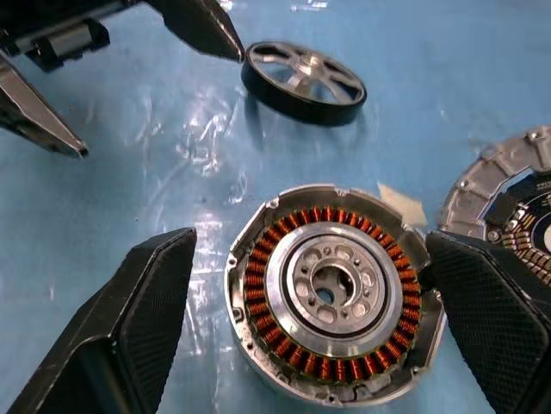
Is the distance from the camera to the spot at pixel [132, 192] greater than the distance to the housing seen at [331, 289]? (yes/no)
Yes
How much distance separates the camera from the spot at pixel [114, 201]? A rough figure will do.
It's about 193mm away.
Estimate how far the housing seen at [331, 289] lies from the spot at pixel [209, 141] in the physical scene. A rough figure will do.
~128mm
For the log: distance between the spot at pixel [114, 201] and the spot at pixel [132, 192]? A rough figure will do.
Close to 11mm.
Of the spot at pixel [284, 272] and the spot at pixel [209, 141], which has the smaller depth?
It's the spot at pixel [284, 272].
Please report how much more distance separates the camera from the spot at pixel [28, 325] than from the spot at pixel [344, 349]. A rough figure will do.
Something like 25mm.
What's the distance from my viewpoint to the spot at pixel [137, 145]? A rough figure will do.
About 216mm.
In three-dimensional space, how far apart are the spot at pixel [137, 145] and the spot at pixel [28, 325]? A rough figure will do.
roughly 115mm
